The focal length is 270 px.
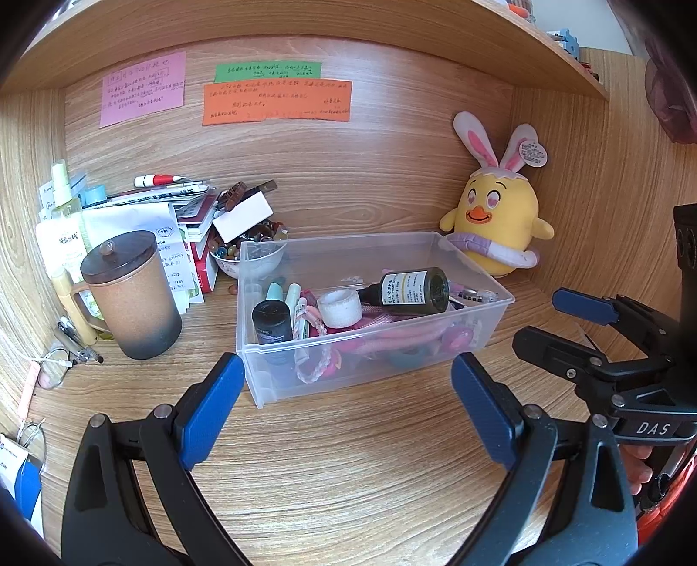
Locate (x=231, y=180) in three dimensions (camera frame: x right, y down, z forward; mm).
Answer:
(-168, -147, 341)

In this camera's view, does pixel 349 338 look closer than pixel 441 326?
Yes

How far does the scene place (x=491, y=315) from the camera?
0.775 feet

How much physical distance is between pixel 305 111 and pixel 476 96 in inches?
11.87

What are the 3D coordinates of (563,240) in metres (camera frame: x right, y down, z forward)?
(0.354, -0.067, 0.330)

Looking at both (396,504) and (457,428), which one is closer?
(396,504)

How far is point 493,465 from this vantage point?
0.160 metres

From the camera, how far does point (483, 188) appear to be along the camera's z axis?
0.359 m

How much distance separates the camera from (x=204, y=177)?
32.4 cm

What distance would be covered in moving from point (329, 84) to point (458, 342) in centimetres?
36.8

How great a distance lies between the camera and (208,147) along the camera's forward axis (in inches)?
11.94

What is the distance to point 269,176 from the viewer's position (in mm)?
356

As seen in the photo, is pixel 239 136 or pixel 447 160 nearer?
pixel 239 136

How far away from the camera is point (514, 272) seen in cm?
43.3

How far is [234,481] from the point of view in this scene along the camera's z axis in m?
0.144

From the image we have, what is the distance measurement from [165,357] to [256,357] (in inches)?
5.90

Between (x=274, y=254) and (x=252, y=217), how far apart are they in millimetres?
56

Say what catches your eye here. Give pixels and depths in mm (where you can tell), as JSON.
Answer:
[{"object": "white tape roll", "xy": [340, 307], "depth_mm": 231}, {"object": "black tube", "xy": [272, 322], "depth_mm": 165}, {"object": "clear plastic bin", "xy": [501, 301]}, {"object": "yellow plush chick", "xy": [495, 227], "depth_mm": 345}, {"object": "brown lidded mug", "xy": [131, 294], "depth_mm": 181}]
